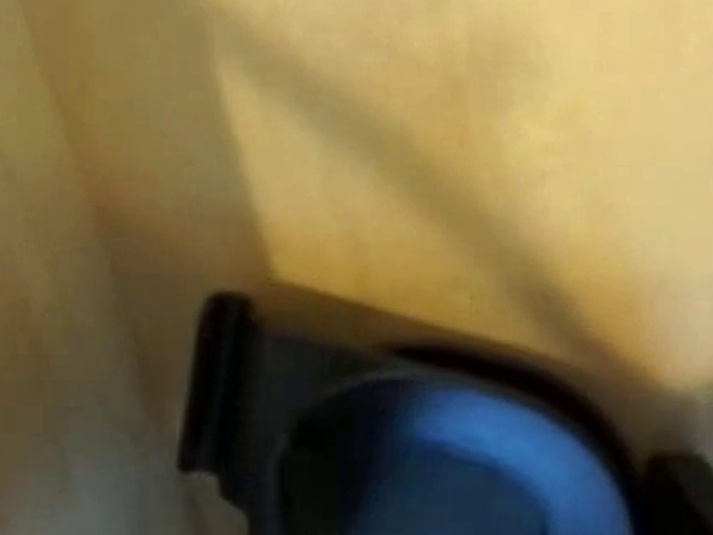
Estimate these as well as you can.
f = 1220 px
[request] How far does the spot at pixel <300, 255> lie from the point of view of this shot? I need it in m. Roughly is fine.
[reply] 0.18 meters
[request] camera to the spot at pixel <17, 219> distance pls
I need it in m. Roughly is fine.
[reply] 0.16 meters
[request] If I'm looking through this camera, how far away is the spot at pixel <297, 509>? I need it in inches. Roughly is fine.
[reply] 6 inches
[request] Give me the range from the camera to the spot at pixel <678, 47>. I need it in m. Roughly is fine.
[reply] 0.15 meters
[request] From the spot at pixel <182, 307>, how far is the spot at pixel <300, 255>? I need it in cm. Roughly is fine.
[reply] 2 centimeters
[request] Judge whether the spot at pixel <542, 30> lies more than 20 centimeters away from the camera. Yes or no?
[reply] no
